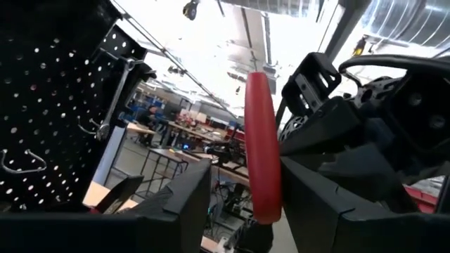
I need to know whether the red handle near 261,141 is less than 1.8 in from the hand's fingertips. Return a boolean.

True

